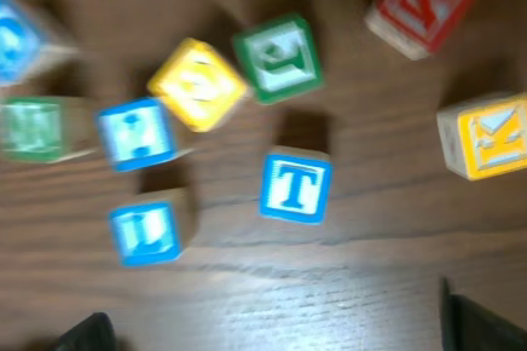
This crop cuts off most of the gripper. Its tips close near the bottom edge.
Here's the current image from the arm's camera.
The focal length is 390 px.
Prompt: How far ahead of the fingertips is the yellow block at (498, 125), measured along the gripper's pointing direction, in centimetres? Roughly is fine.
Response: 9 cm

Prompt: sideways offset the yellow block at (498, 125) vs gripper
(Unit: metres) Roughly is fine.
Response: right 0.10 m

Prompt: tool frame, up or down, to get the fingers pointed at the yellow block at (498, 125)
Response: up

